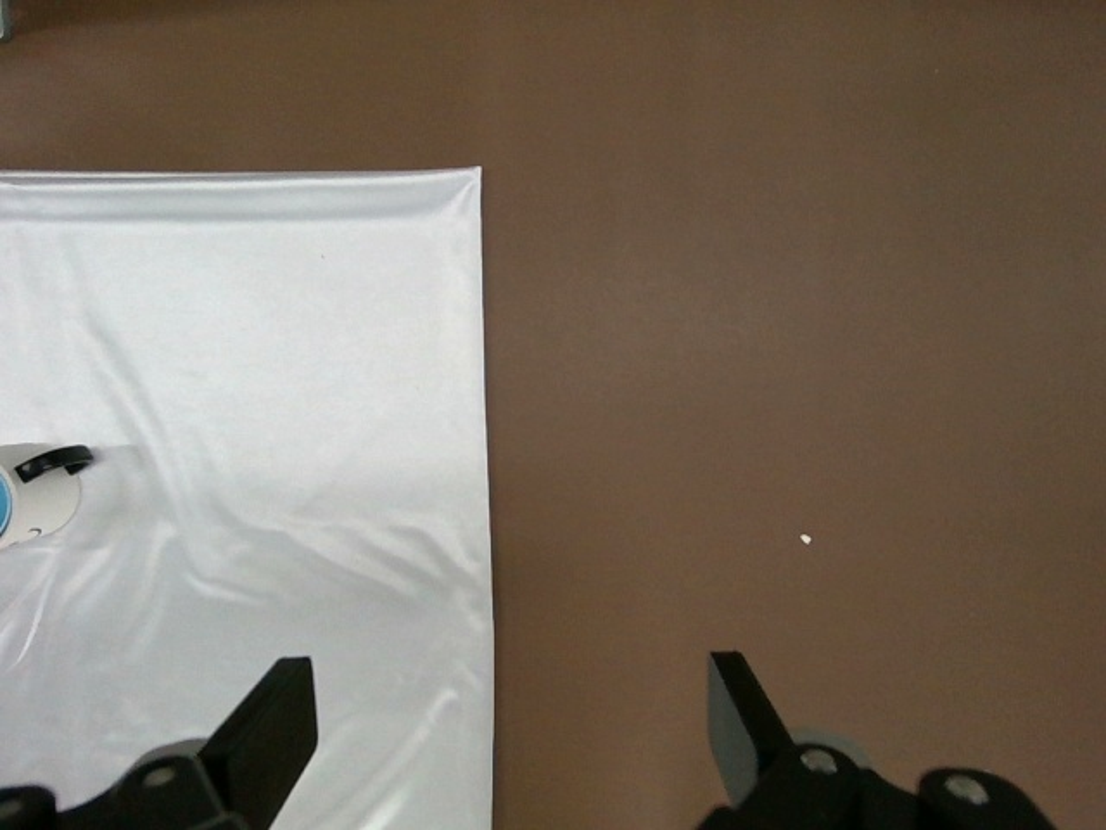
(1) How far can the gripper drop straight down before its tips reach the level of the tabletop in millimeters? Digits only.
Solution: 471
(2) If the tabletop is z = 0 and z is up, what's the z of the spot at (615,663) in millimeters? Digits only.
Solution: 0
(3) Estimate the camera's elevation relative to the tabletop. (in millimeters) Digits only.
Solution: 632
